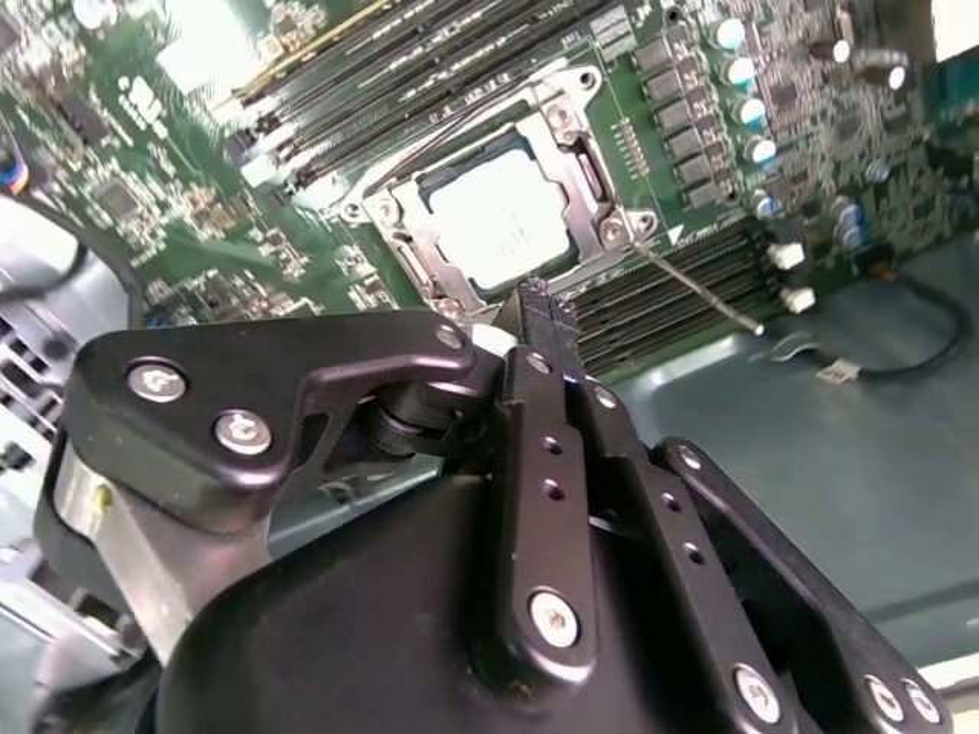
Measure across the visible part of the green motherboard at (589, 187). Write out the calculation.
Physical span ≈ 33.4 cm
Opposite edges: (35, 187), (944, 187)
Apparent span = 944 - 35 = 909 px
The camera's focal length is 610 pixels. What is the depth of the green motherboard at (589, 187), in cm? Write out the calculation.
Depth = focal length × physical span / apparent span = 610 × 33.4 / 909 = 22.4 cm
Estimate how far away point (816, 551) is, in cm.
17.0
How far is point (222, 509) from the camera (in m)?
0.067
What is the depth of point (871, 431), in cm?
19.2
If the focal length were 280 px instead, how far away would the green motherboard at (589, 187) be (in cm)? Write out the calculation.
Depth = focal length × physical span / apparent span = 280 × 33.4 / 909 = 10.3 cm
